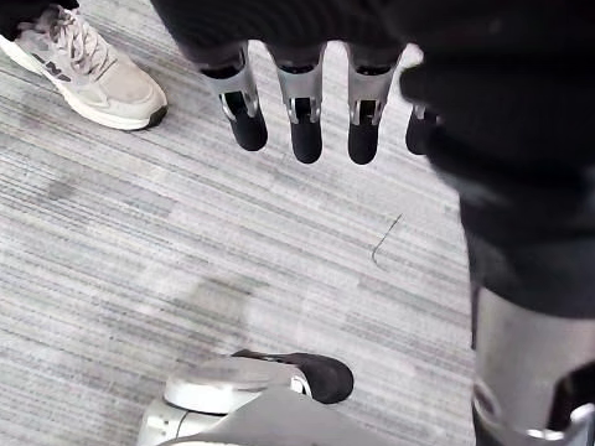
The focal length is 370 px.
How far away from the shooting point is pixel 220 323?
0.552 metres

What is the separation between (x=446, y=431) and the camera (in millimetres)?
529

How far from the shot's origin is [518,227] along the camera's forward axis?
0.060 meters

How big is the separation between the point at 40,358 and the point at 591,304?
0.612 m

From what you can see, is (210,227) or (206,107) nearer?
(210,227)

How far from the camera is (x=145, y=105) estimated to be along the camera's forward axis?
2.019 feet

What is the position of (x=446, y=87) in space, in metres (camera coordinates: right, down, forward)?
(0.025, -0.023, 0.061)

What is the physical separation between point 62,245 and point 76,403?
209 millimetres

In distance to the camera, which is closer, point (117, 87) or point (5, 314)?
point (5, 314)

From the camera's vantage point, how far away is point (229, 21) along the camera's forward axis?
0.090 m

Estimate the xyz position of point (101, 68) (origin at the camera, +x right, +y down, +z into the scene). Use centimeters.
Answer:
(-28.1, -22.2, 60.2)

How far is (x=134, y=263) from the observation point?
566 millimetres

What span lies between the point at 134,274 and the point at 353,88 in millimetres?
493

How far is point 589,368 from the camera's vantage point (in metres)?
0.071

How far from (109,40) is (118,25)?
32 mm

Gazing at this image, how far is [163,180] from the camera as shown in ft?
1.996

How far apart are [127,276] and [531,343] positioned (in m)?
0.568

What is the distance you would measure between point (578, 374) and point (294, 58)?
11.6 cm

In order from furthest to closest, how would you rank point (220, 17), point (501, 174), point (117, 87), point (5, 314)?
point (117, 87)
point (5, 314)
point (220, 17)
point (501, 174)

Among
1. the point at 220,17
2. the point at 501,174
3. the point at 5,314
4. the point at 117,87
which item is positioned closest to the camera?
the point at 501,174

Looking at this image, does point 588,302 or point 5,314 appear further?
point 5,314

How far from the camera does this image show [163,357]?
531 millimetres

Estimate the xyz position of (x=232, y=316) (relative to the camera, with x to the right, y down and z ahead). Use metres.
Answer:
(-0.093, 0.137, 0.557)
